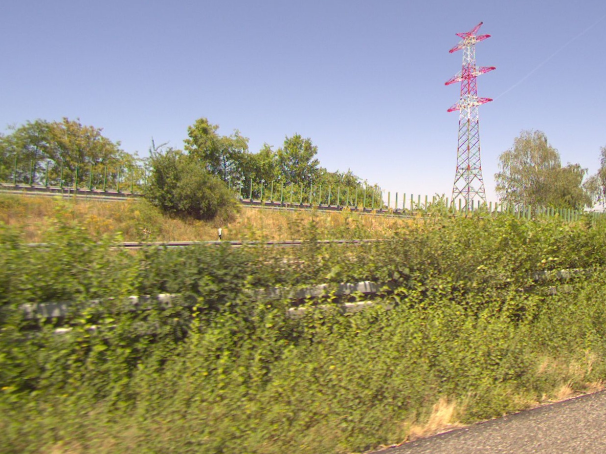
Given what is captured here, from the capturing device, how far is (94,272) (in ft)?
12.6

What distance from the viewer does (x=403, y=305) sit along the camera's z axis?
4.42 meters

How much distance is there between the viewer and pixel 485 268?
5.00 m

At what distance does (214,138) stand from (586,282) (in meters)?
31.7

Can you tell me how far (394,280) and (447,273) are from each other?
2.09 feet

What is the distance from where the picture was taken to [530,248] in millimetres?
5437

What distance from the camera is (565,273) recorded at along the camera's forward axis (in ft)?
17.1

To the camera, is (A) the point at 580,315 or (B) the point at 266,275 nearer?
(B) the point at 266,275

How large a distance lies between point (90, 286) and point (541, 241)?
4746 mm

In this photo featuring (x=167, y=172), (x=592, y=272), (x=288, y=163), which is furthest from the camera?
(x=288, y=163)

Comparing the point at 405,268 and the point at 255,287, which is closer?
the point at 255,287

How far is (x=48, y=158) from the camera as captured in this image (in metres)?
34.0

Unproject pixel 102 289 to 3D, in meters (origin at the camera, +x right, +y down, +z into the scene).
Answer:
(-1.44, 0.43, 3.71)

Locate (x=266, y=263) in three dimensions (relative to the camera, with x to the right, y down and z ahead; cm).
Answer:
(-32, 32, 455)

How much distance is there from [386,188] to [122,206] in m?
17.1

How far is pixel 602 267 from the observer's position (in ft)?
19.0

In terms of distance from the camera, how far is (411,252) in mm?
4971

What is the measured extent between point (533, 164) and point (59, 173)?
147 feet

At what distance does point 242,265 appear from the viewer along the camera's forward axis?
4.24 meters

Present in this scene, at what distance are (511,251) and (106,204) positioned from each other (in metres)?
23.8

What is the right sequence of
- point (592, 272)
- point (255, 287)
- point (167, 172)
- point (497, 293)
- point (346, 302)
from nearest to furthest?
1. point (255, 287)
2. point (346, 302)
3. point (497, 293)
4. point (592, 272)
5. point (167, 172)

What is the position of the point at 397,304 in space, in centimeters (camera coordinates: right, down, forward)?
(93, 73, 467)

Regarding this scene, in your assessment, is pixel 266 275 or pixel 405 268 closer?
pixel 266 275
